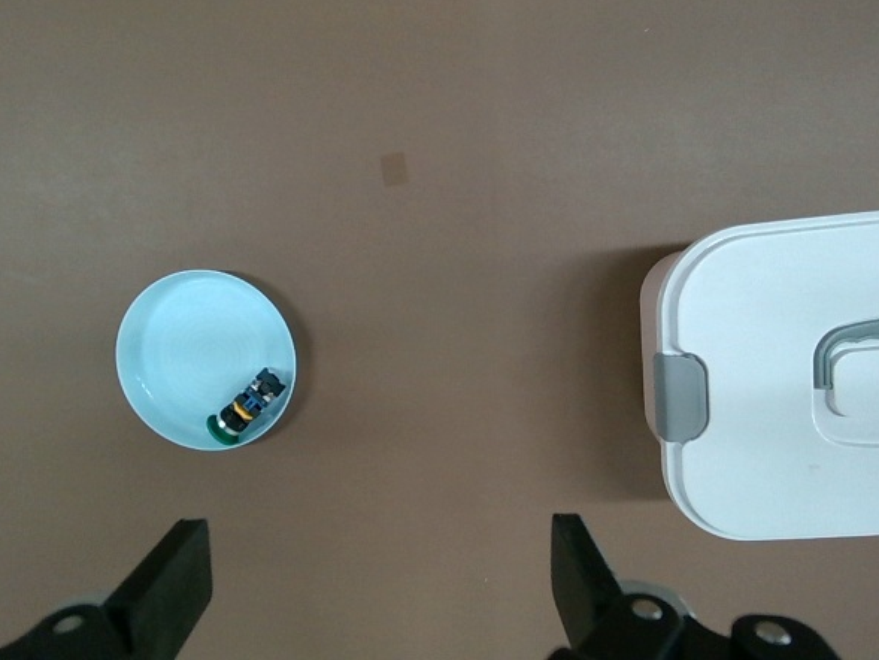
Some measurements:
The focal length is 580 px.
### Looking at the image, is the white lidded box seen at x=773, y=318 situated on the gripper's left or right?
right

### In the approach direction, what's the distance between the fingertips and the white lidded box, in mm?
248mm

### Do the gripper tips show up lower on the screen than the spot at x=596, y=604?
no

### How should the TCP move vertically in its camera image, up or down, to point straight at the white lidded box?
up

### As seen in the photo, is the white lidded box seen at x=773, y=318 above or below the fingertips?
above

